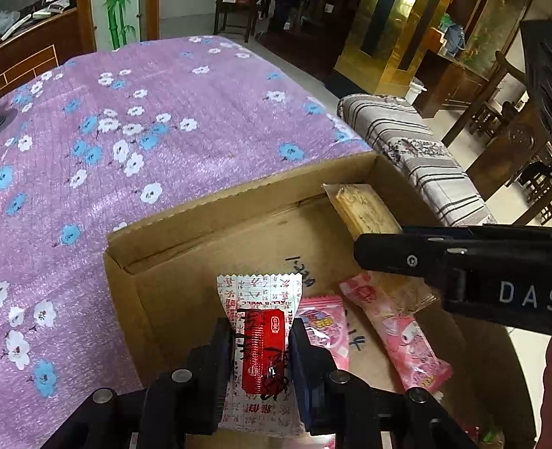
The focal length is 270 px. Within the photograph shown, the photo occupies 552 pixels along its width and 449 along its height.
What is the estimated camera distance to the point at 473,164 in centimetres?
66.7

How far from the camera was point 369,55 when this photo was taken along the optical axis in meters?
1.53

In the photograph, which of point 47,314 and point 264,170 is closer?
point 47,314

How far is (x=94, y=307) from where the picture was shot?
12.9 cm

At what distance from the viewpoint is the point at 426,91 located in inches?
75.16

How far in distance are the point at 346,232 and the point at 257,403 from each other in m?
0.14

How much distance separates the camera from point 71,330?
0.12 metres

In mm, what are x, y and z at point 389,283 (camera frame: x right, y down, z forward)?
(66, 32, 140)

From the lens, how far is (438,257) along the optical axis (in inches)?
3.30

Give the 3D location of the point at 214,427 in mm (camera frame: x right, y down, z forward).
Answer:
(-17, 56, 56)

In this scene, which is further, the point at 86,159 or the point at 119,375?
the point at 86,159

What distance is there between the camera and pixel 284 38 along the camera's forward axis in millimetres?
2331

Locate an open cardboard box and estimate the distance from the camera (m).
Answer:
[159, 278], 0.148 m

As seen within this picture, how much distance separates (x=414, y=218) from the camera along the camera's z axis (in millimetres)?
188

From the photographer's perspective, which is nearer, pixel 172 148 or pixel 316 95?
pixel 172 148

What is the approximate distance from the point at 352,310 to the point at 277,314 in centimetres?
6.9

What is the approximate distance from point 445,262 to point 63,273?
205 millimetres

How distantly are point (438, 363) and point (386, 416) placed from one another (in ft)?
0.33
